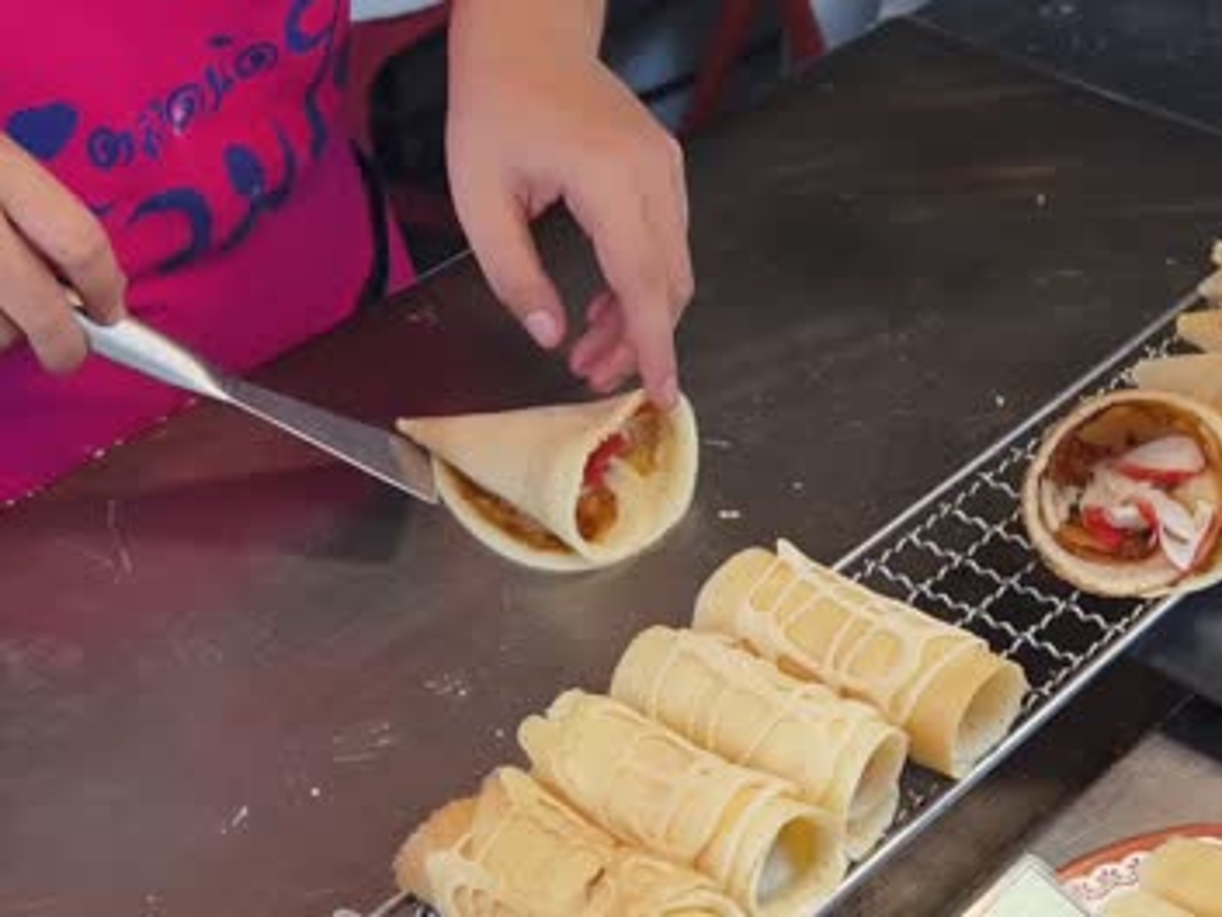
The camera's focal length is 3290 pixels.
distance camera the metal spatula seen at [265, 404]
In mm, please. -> It's 1225 millimetres away.
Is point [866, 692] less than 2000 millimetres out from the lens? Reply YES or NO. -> YES
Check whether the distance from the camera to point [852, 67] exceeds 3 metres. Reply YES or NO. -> NO
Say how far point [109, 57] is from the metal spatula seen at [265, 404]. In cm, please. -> Roughly 16.7 centimetres in a straight line.
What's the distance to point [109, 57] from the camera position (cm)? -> 128.9 centimetres from the camera.
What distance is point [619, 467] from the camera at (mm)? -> Its depth is about 1284 millimetres.
